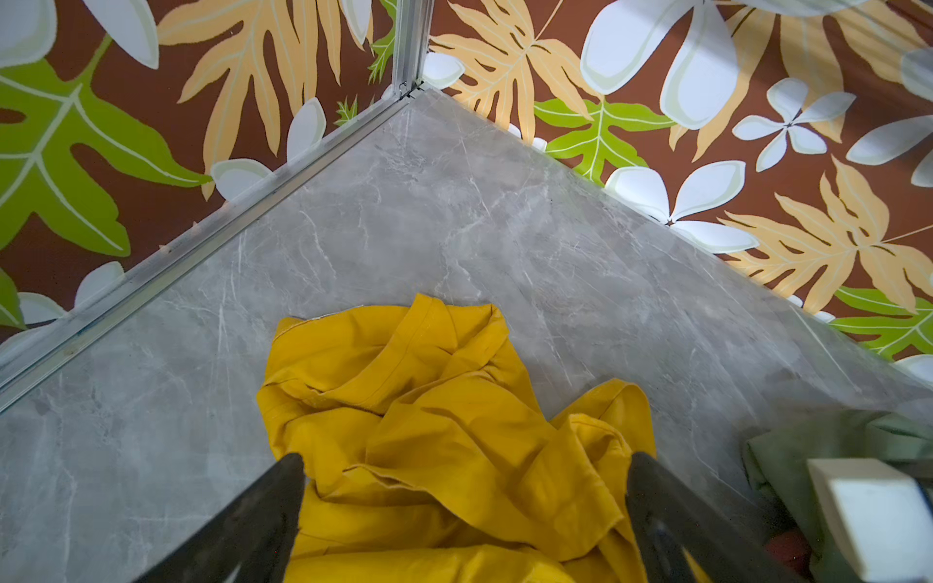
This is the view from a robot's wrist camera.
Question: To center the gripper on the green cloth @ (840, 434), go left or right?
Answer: Right.

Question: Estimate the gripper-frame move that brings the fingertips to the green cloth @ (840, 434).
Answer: 33.7 centimeters right, 15.1 centimeters down, 14.0 centimeters forward.

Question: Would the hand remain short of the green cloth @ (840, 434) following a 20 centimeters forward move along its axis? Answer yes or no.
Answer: No.

